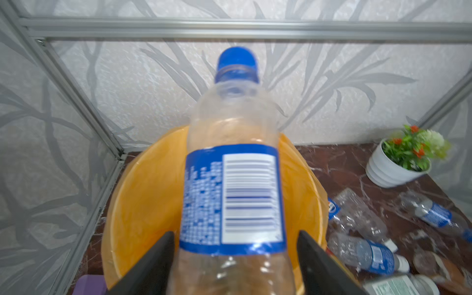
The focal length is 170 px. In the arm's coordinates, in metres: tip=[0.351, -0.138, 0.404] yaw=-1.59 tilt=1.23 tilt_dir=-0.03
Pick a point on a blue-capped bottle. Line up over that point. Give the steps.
Blue-capped bottle: at (231, 258)
Going straight down, the gripper lands at: (233, 242)
Gap right in the picture ≈ -0.001 m
Gap up in the picture ≈ -0.014 m
Picture right, in the arm's axes = (cos(yaw), sin(yaw)) = (cos(-1.59), sin(-1.59)) = (-0.019, -1.000)
Picture up, in the arm's axes = (-sin(yaw), cos(yaw)) = (1.000, -0.019)
Move = gap right · picture right + gap up · picture up = -0.001 · (-0.019, -1.000) + (-0.014) · (1.000, -0.019) = (-0.014, 0.001) m
Target = tip + move = (0.351, -0.138) + (-0.014, 0.001) = (0.337, -0.137) m
Length of the move = √((-0.014)² + 0.001²) = 0.014 m
Lined up before the move (within 0.02 m)? 0.014 < 0.02, so yes
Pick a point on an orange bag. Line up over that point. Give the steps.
Orange bag: at (145, 211)
Going straight down, the gripper lands at: (233, 242)
Gap right in the picture ≈ -0.137 m
Gap up in the picture ≈ 0.085 m
Picture right, in the arm's axes = (cos(yaw), sin(yaw)) = (cos(-1.59), sin(-1.59)) = (-0.019, -1.000)
Picture up, in the arm's axes = (-sin(yaw), cos(yaw)) = (1.000, -0.019)
Move = gap right · picture right + gap up · picture up = -0.137 · (-0.019, -1.000) + 0.085 · (1.000, -0.019) = (0.088, 0.135) m
Target = tip + move = (0.351, -0.138) + (0.088, 0.135) = (0.439, -0.003) m
Length of the move = √(0.088² + 0.135²) = 0.161 m
Lined up before the move (within 0.02 m)? 0.161 ≥ 0.02, so no
